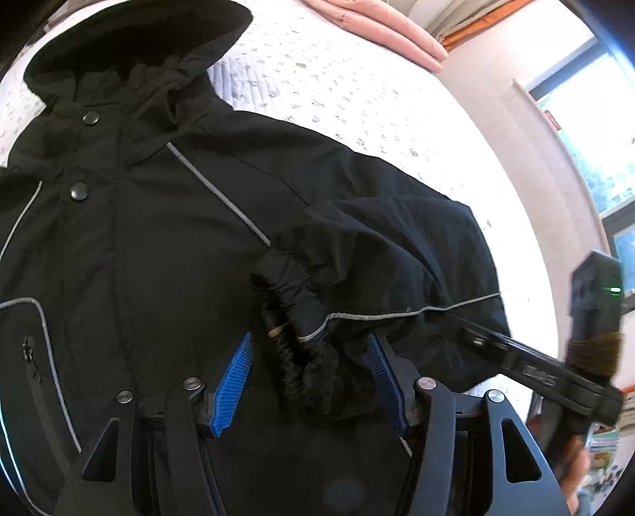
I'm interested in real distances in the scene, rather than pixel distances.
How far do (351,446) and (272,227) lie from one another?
17.7cm

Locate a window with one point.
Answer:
[587, 131]

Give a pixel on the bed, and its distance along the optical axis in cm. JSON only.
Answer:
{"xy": [356, 103], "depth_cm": 31.3}

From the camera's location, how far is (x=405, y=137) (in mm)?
338

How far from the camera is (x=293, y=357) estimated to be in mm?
142

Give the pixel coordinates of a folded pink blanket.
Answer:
(381,28)

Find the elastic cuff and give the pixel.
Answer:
[297, 329]

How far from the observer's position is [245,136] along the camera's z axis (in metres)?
0.172

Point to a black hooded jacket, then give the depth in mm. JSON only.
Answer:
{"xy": [131, 222], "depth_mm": 124}

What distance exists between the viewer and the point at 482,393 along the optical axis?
0.243 m

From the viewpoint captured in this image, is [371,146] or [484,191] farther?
[484,191]

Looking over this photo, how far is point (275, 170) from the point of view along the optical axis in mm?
184

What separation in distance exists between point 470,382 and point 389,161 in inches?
11.29

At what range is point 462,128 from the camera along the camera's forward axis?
58.6 cm

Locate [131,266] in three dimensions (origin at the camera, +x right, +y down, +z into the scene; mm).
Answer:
(-109, -3, 119)

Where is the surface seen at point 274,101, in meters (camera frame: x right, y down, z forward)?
(-0.045, -0.199, 0.237)

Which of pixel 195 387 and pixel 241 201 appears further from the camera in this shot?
pixel 241 201

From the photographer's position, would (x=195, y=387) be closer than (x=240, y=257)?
Yes

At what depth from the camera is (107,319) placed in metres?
0.103

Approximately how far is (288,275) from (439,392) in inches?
3.74

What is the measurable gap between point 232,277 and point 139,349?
7.3 centimetres

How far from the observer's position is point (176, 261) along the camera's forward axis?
0.435ft
